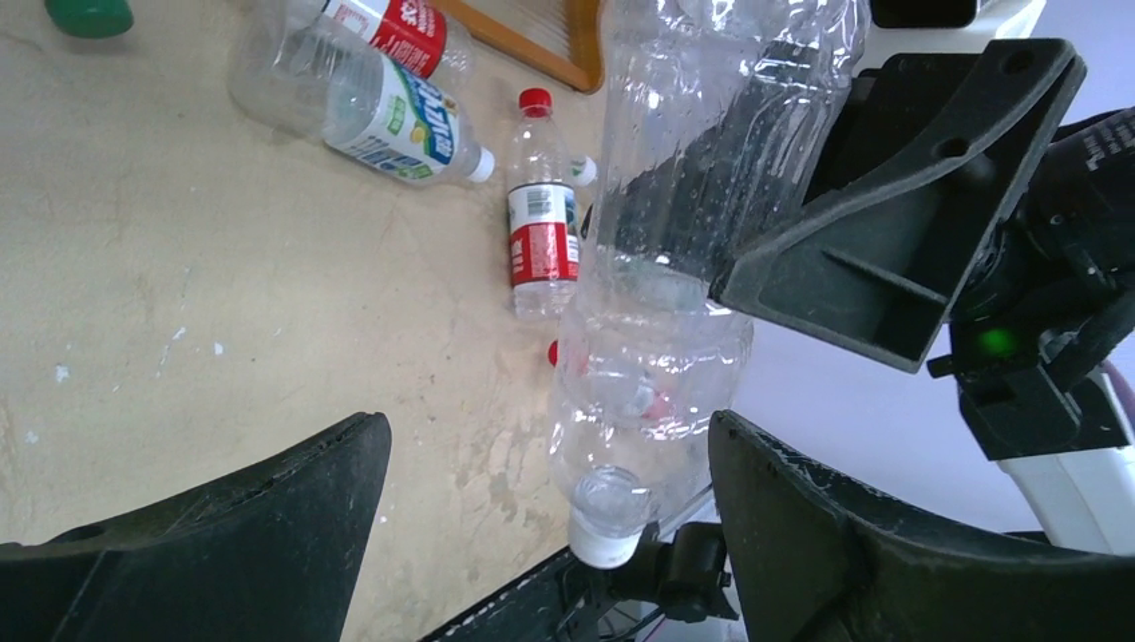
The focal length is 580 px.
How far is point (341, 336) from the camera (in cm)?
40.4
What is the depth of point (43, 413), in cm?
27.1
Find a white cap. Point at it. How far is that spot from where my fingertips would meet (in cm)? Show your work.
Where the fingertips would meet: pixel (547, 420), depth ≈ 14.8 cm
White cap: pixel (601, 551), depth ≈ 22.6 cm
Ahead = object depth − fingertip depth = 22.6 − 14.8 = 7.8 cm
Right of the fingertips ≈ 1.7 cm
Down from the fingertips ≈ 6.4 cm
Straight-line distance = √(ahead² + right² + down²) = √(7.8² + 1.7² + 6.4²) = 10.2 cm
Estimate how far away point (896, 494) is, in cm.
73.8
